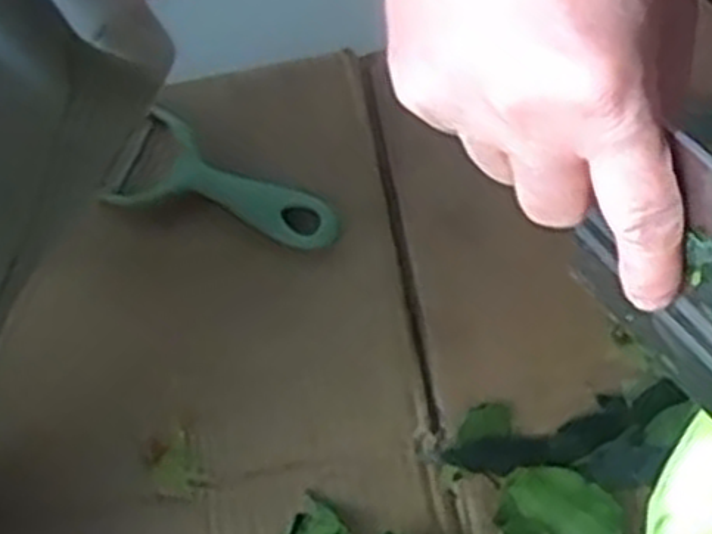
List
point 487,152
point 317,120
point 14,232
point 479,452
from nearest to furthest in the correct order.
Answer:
point 487,152 → point 14,232 → point 479,452 → point 317,120

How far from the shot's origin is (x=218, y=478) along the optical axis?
0.57 meters

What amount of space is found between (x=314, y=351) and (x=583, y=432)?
145 millimetres

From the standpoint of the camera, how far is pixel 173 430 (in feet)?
1.88

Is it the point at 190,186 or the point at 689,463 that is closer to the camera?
the point at 689,463

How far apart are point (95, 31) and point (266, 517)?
29.4 centimetres

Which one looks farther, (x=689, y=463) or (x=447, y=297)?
(x=447, y=297)

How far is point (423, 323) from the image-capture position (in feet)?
1.90

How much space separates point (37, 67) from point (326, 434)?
0.27 m

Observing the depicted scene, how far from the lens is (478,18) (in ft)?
0.89

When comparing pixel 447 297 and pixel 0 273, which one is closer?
pixel 0 273

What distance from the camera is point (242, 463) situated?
572 millimetres

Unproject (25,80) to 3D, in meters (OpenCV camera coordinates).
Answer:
(-0.113, -0.064, 0.377)

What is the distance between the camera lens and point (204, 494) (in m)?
0.57

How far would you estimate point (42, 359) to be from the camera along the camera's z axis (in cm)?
56.4

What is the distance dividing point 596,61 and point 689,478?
0.23m

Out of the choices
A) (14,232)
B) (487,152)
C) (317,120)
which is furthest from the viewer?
(317,120)

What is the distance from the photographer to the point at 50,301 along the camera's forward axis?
557 millimetres

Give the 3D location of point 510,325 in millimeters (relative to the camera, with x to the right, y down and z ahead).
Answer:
(83, 31, 578)

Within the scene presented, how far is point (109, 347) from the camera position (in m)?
0.57

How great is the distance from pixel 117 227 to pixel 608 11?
0.36 meters

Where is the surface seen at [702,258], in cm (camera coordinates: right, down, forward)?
(9.5, -0.2, 29.4)
